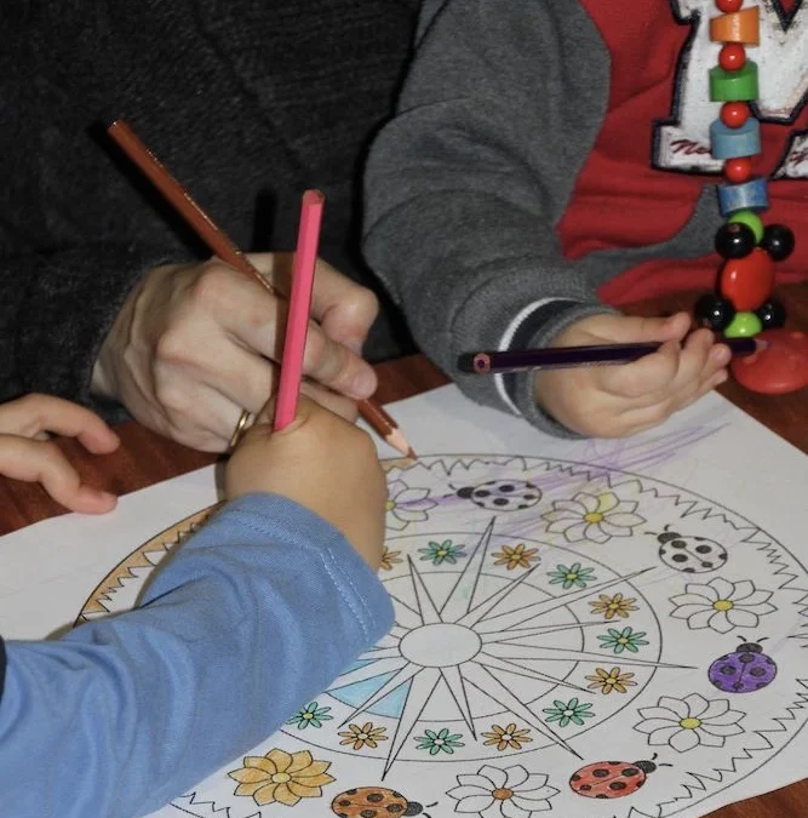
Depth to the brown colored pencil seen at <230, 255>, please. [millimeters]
841 mm, roughly.
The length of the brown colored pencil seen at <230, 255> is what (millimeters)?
Maybe 171 mm.
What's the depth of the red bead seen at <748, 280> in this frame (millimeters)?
Maybe 884 mm.
